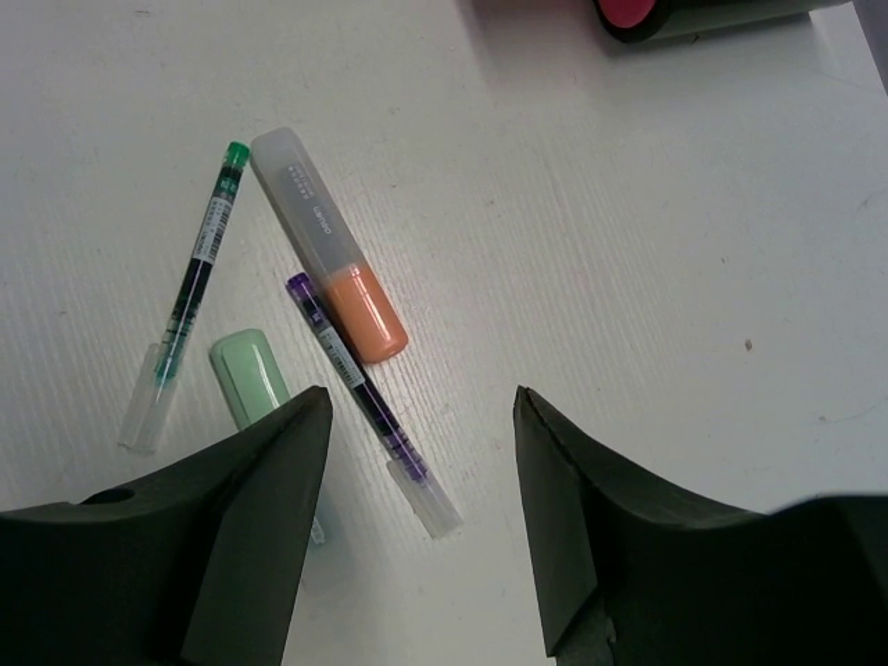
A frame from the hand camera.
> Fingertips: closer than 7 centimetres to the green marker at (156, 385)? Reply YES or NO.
NO
